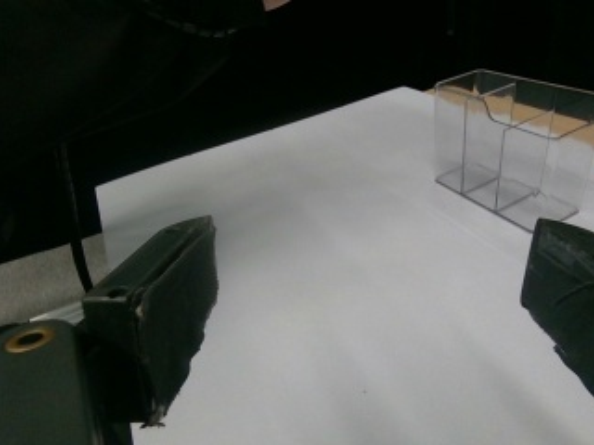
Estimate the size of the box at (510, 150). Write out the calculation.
Physical span ~ 13.3 cm
Opposite edges: (434, 135), (589, 167)
Span in the image = sqrt((589 - 434)**2 + (167 - 135)**2) = 158 px
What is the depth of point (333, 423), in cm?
22.5
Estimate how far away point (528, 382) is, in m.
0.228
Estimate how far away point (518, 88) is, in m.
0.354
